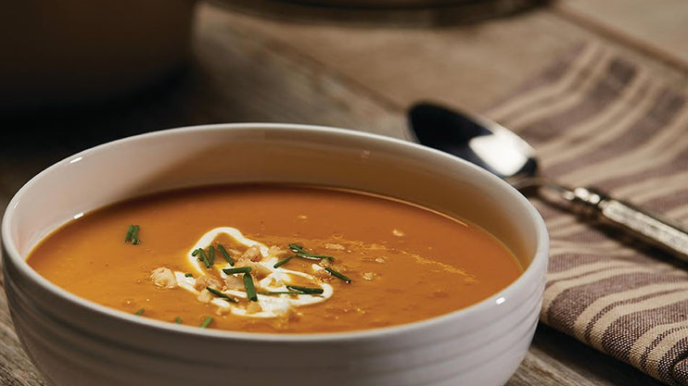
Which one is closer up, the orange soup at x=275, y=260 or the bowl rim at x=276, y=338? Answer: The bowl rim
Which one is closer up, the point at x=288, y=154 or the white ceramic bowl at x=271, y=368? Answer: The white ceramic bowl at x=271, y=368
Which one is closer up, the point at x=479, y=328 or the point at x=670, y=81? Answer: The point at x=479, y=328
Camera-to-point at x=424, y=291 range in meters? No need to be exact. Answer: 0.56 metres
